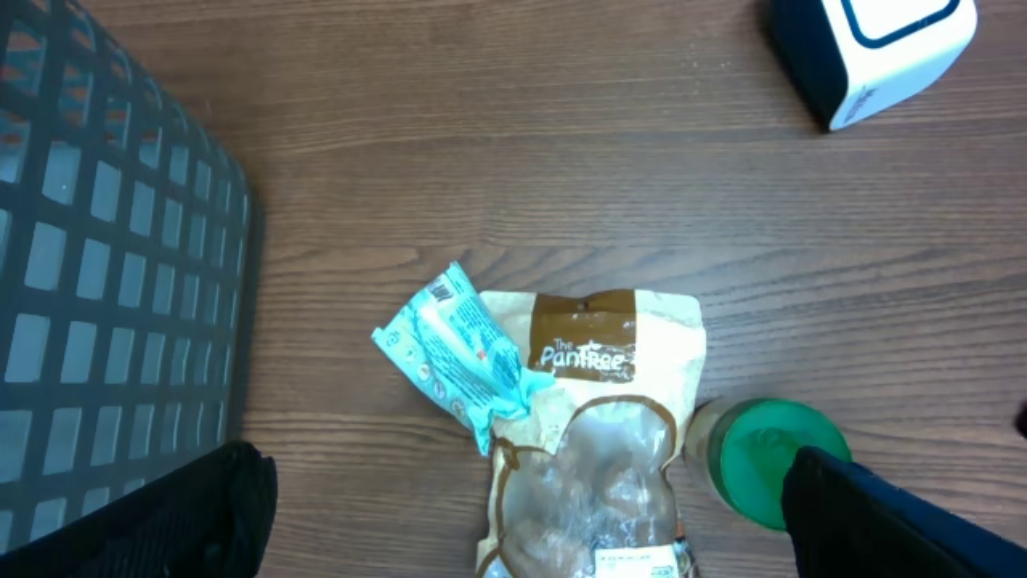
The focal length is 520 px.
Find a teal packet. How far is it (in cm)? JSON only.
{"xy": [443, 342], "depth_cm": 33.5}
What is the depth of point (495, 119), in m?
0.404
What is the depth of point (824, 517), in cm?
8.0
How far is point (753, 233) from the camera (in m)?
0.368
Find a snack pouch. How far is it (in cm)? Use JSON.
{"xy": [583, 506], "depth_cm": 31.3}
